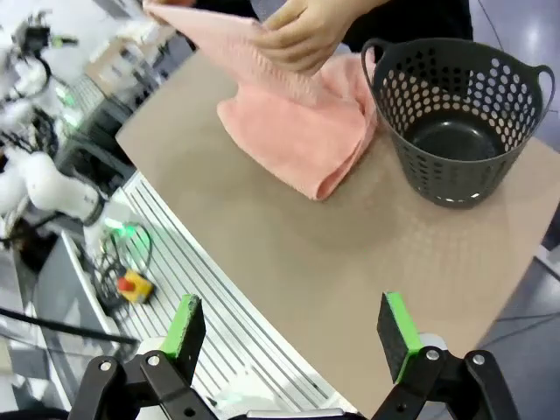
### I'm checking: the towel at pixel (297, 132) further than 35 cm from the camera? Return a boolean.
True

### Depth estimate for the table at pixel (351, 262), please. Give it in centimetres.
53.0

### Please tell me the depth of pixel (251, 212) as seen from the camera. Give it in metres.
0.653

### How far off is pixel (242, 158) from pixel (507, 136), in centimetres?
55.9

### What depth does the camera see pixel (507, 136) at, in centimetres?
43.0

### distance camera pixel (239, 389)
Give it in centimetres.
63.5

